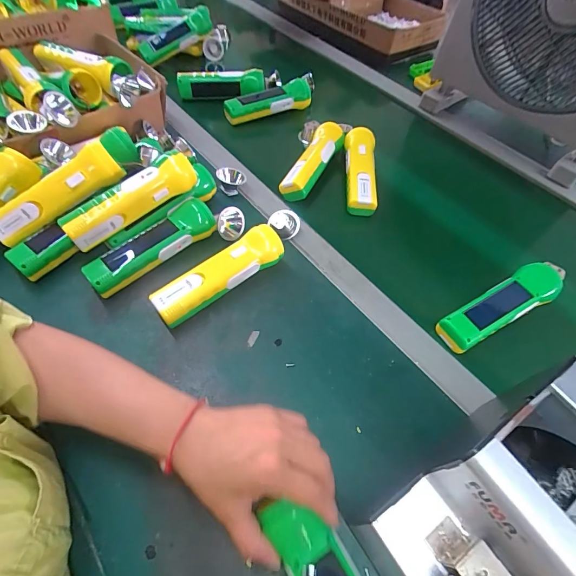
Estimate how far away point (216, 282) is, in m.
0.394
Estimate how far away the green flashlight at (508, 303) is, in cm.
42.5
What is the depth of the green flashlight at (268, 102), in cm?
66.2
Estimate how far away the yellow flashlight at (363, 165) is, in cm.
55.3
